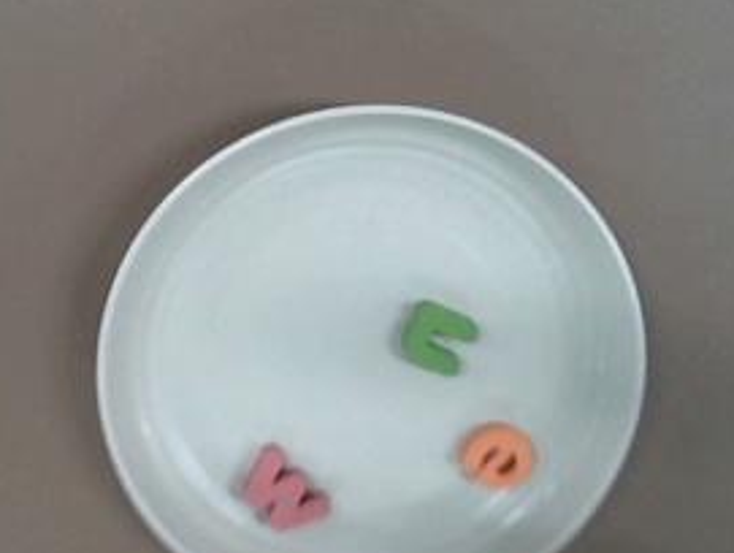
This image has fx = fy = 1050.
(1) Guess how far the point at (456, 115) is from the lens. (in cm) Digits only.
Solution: 38.9
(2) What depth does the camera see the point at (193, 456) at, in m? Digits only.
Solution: 0.401
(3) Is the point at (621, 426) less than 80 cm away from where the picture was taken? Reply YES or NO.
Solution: YES.
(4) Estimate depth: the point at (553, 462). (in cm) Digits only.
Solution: 41.2
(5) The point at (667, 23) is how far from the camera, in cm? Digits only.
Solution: 38.9
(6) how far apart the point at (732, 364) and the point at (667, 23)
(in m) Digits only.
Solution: 0.132
